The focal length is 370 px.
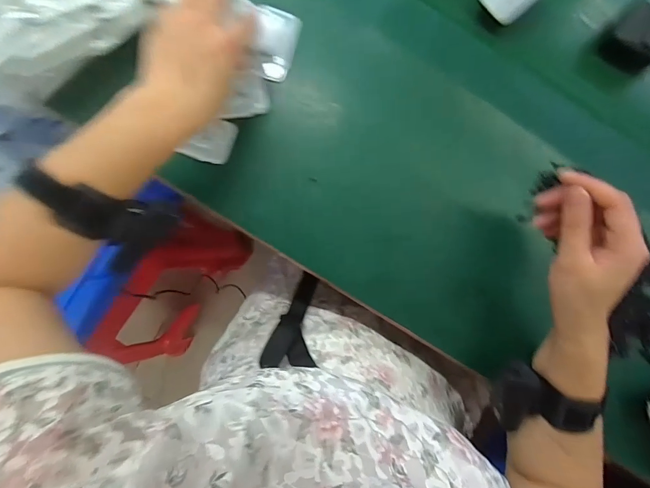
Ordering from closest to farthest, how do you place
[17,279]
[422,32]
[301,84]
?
[17,279] < [422,32] < [301,84]

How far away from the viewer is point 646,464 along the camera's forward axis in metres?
0.360

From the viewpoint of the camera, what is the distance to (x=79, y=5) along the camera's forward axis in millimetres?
347

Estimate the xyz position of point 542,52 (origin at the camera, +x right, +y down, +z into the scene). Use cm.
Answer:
(23.4, -20.5, 38.6)

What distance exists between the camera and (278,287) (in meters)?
0.514

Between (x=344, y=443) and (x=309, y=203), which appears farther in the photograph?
(x=309, y=203)

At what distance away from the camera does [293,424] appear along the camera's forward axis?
213 mm

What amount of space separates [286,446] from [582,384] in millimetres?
253

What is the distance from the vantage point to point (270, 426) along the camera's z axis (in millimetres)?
201

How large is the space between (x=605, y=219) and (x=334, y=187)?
289mm

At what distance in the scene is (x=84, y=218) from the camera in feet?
0.921

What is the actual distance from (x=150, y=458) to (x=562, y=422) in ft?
1.063

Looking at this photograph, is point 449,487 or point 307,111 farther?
point 307,111

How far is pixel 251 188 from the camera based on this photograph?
1.500 ft

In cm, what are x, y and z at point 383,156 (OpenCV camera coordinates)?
(7.2, -10.4, 44.6)

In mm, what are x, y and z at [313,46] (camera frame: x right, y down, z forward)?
(-10, -219, 422)

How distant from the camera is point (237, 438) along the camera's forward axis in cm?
18.4

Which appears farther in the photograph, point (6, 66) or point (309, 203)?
point (309, 203)

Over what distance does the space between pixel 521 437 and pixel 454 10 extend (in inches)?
17.15

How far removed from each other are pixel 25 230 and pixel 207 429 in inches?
7.94

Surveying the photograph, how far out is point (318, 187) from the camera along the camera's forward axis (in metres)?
0.468

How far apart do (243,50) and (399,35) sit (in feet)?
0.551

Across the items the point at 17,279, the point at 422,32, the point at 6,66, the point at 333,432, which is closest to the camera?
the point at 333,432
